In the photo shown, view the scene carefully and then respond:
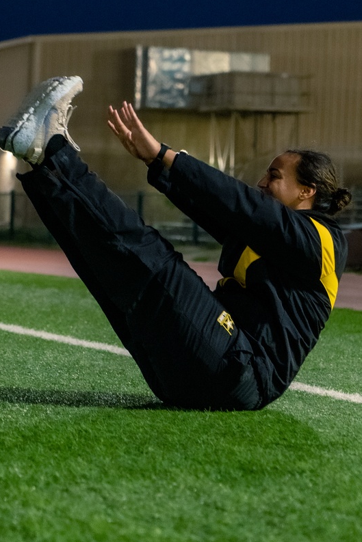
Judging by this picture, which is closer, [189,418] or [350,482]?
[350,482]

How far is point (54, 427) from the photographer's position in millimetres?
3866

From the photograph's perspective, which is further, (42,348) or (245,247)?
(42,348)

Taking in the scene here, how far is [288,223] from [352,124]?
126ft

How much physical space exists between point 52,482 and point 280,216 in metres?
1.21

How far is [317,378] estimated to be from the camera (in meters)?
5.42

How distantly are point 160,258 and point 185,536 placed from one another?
51.6 inches

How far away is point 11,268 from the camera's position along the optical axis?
17.5 metres

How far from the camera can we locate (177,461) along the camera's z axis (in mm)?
3361

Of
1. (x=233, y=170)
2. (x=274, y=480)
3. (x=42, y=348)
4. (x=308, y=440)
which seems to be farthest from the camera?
(x=233, y=170)

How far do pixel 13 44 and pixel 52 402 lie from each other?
39252 millimetres

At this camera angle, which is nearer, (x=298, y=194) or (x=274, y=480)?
(x=274, y=480)

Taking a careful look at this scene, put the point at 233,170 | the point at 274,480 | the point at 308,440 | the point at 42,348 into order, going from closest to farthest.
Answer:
the point at 274,480, the point at 308,440, the point at 42,348, the point at 233,170

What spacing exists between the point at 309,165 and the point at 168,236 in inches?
817

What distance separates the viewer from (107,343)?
6.74m

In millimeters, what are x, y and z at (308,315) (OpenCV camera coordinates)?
(474, 164, 4048)

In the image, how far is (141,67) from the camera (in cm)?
3936

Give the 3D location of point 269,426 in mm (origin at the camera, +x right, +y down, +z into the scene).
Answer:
(317, 560, 3943)

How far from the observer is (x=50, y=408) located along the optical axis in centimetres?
428

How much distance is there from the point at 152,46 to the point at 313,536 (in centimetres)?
3813

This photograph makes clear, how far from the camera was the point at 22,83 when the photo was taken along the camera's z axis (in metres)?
41.1

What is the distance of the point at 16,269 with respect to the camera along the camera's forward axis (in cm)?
1640

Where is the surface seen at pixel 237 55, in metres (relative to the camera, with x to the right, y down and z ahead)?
(2.14, -8.09, 40.02)
